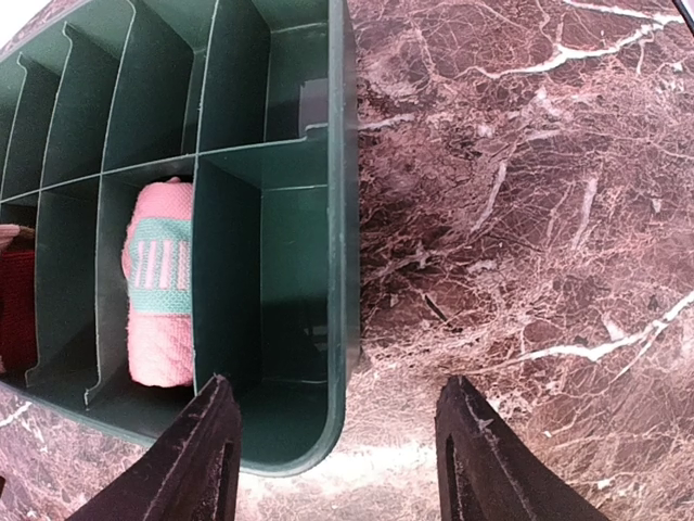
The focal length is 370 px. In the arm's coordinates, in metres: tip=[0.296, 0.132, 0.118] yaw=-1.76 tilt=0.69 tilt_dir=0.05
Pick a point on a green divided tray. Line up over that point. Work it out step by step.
Green divided tray: at (225, 94)
Where the gripper would land: (383, 332)
Gap right in the image: about -0.067 m
Gap up in the image: about 0.114 m
Image right, in the arm's axes = (cos(yaw), sin(yaw)) = (cos(-1.76), sin(-1.76)) = (-0.188, -0.982)
Image up, in the arm's axes = (-sin(yaw), cos(yaw)) = (0.982, -0.188)
Move = gap right * image right + gap up * image up = -0.067 * (-0.188, -0.982) + 0.114 * (0.982, -0.188) = (0.125, 0.044) m
Target = tip + move = (0.296, 0.132) + (0.125, 0.044) = (0.421, 0.176) m
Distance to move = sqrt(0.125^2 + 0.044^2) = 0.133 m
Lined up already (within 0.02 m)? 0.133 >= 0.02, so no
